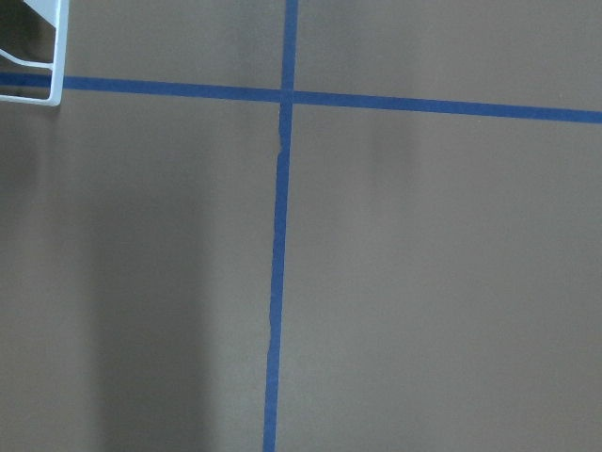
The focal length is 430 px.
[request] I'm wondering how far the spot at pixel (x=225, y=224) is from the spot at pixel (x=529, y=369). Measure in mm.
[reply] Around 279 millimeters
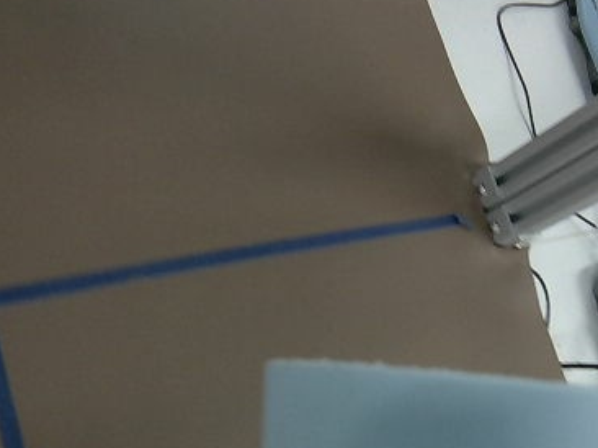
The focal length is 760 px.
[request] I'm wondering how far the spot at pixel (x=468, y=192) is from the spot at pixel (x=108, y=134). Measure in mm.
[reply] Around 282 millimeters
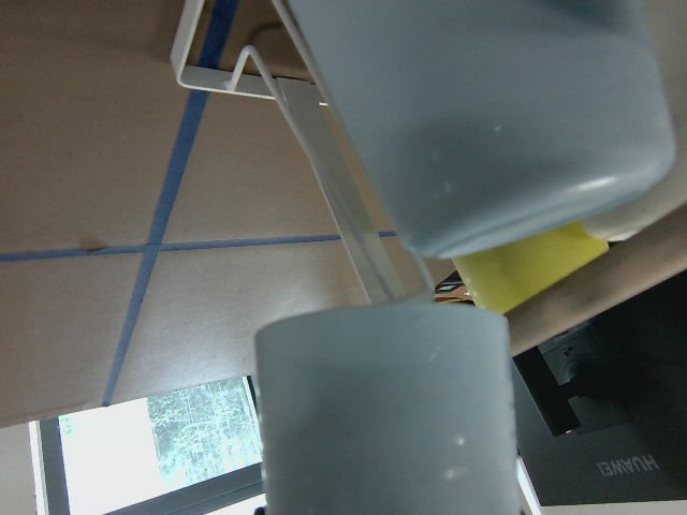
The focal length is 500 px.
[request] I'm wondering how far the spot at pixel (x=629, y=282) is from the spot at pixel (x=149, y=319). Measure in mm.
[reply] Around 426 millimeters
